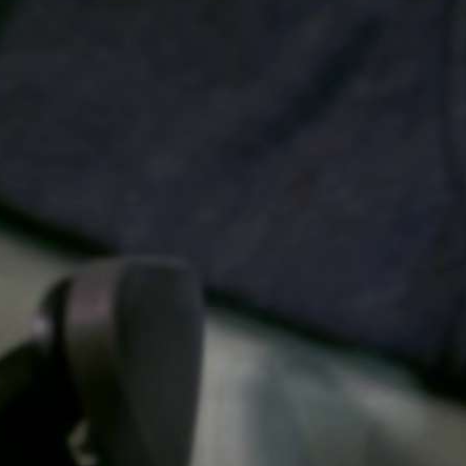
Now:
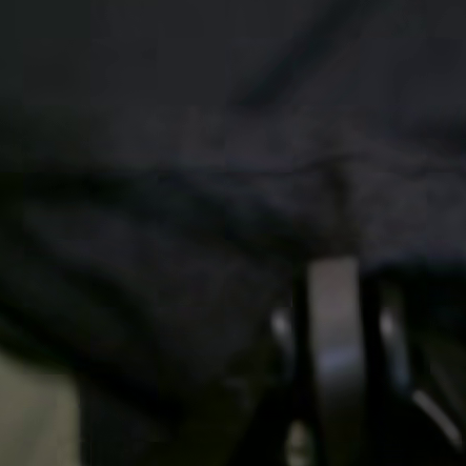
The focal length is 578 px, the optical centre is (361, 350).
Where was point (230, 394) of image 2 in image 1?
on the gripper
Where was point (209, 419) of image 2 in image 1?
on the gripper
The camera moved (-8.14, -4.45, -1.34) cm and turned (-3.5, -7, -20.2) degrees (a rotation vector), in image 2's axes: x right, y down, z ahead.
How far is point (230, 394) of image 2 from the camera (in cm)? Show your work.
In image 1: it moves with the camera, so can't triangulate
Depth by eye ≈ 8.7 cm
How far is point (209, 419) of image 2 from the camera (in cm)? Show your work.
In image 1: it moves with the camera, so can't triangulate
Depth by eye ≈ 8.1 cm
